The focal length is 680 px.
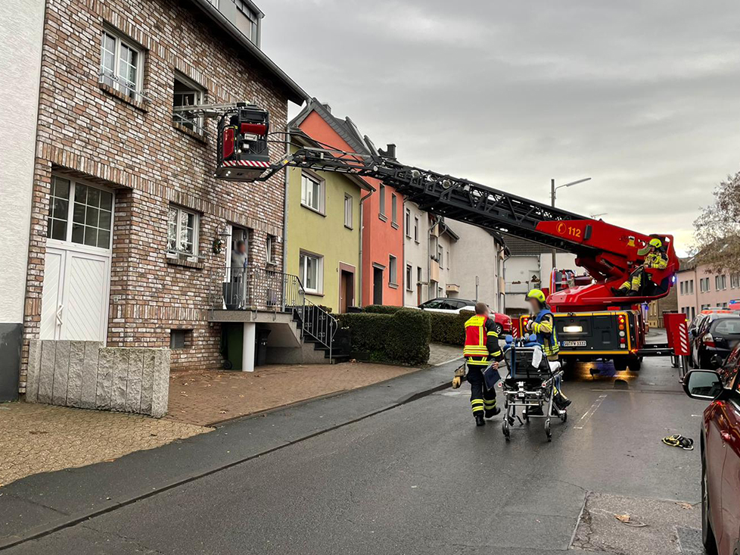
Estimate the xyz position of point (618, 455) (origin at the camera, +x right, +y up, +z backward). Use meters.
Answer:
(2.59, -1.85, -7.18)

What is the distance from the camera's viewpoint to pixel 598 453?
7.26 metres

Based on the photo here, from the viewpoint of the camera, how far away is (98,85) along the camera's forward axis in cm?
1091

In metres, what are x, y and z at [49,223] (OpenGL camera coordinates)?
(-4.92, 0.83, -10.43)

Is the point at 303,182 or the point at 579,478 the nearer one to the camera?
the point at 579,478

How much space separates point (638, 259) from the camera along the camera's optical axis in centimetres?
1494

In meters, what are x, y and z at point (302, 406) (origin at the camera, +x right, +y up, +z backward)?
(-1.03, -1.96, -10.41)

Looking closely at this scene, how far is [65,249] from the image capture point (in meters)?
10.7

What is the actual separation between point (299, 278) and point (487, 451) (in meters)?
12.2

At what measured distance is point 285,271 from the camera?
1785 centimetres

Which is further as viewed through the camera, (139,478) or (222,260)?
(222,260)

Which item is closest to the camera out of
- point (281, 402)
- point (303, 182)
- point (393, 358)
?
point (281, 402)

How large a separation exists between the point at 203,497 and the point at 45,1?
7.93 m

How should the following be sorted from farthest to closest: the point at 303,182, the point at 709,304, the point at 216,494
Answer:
the point at 709,304
the point at 303,182
the point at 216,494

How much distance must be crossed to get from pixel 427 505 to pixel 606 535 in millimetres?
1365

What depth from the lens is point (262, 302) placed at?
15768 millimetres

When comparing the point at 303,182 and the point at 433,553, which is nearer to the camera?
the point at 433,553

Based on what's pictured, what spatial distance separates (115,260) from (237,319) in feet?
10.0

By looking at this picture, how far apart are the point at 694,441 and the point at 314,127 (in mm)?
21081

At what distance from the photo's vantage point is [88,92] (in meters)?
10.7

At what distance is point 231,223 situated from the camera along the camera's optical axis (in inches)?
599

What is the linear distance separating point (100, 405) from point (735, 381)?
7.51m

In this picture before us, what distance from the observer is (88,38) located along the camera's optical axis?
10740 millimetres
